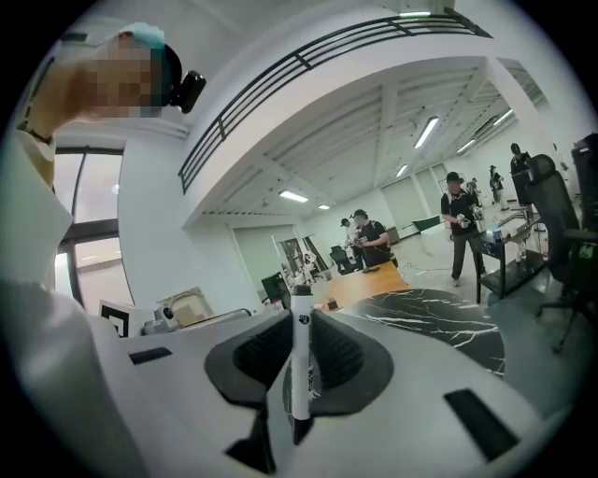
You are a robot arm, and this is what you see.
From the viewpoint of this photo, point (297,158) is 7.9 ft away.
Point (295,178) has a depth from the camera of 9.8 ft.
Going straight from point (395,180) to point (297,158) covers 17.3 ft.
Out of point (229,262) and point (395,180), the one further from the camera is point (395,180).
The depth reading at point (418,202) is 16.3 ft.
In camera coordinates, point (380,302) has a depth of 2.4 ft.
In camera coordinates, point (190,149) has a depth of 8.4 ft.
